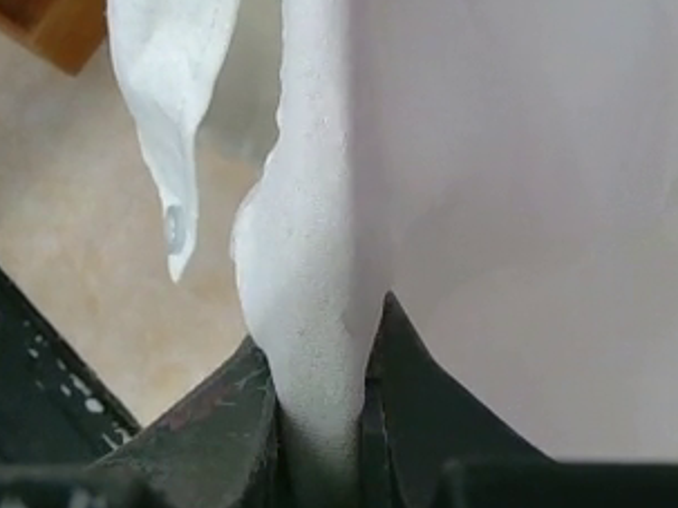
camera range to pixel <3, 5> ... 63.5 centimetres
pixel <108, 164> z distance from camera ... 58.1 centimetres
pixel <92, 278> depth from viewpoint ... 55.4 centimetres
